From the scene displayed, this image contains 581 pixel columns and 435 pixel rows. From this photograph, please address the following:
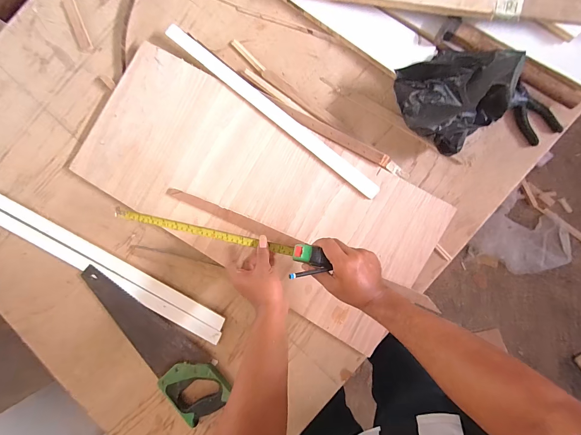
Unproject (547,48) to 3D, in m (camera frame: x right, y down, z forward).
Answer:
(0.521, -0.344, 0.593)

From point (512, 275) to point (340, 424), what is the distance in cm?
102.9

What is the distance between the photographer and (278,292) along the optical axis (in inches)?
19.19

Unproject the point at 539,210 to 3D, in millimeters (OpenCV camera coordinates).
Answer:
(1097, -32, 1285)

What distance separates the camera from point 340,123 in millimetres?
643

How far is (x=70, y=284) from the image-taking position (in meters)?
0.679

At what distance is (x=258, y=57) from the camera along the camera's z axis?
690 mm

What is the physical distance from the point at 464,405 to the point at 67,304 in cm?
78.0

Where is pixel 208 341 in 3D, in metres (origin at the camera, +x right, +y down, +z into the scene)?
(-0.178, 0.269, 0.634)

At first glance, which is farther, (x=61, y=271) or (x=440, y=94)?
(x=61, y=271)

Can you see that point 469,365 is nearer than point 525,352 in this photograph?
Yes

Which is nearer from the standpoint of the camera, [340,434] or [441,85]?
[441,85]

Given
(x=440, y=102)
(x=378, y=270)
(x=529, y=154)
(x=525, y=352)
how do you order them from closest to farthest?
(x=378, y=270) → (x=440, y=102) → (x=529, y=154) → (x=525, y=352)

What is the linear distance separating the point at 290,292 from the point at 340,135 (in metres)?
0.352

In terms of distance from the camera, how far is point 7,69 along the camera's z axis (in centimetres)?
75.9

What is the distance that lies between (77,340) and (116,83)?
59.7cm

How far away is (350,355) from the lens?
23.81 inches

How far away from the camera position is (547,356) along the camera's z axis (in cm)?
125.7

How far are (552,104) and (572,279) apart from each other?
1.076 m

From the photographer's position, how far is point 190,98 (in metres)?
0.667

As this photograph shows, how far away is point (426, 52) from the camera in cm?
63.4

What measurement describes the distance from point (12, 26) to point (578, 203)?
83.49 inches

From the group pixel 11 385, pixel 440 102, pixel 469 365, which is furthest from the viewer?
pixel 11 385
